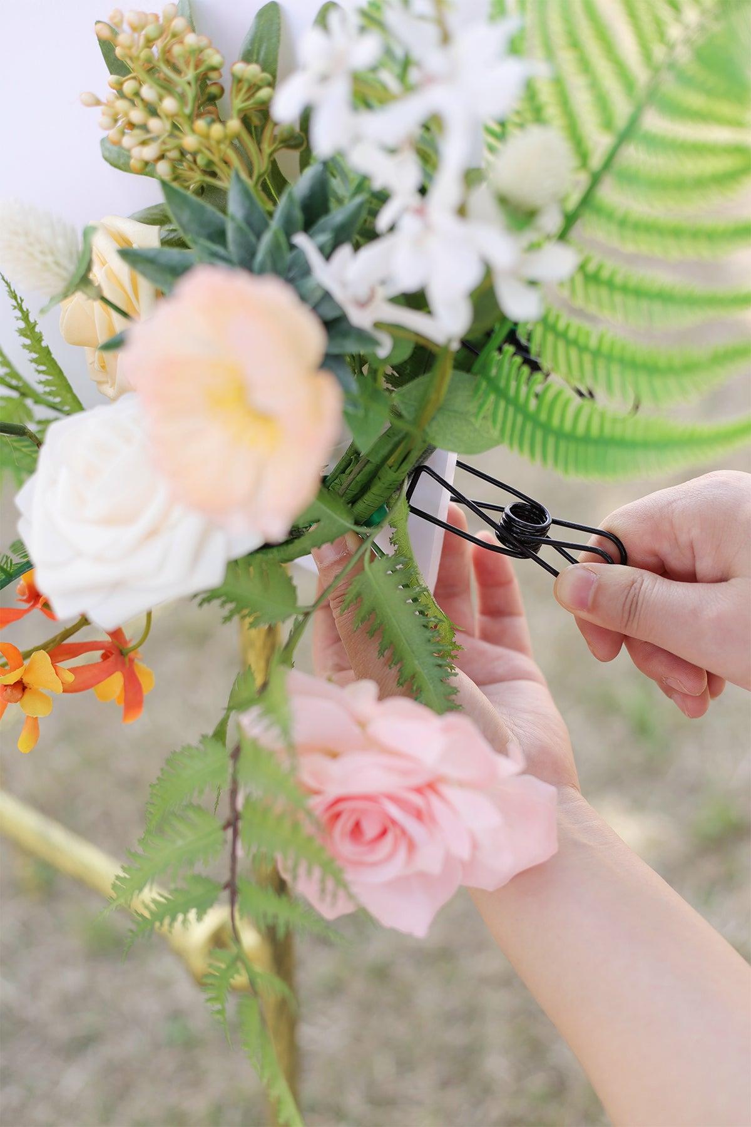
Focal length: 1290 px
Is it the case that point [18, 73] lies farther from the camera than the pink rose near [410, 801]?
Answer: yep
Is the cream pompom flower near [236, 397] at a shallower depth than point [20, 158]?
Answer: yep
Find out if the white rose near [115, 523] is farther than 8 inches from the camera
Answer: yep
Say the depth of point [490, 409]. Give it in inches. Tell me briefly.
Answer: Looking through the camera, point [490, 409] is about 16.6 inches away.
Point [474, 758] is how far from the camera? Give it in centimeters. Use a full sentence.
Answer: In this image, the depth of point [474, 758] is roughly 39.8 centimeters.
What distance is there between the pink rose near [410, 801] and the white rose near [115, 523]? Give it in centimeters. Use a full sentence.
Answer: The segment joining the pink rose near [410, 801] and the white rose near [115, 523] has a length of 13.0 centimeters.
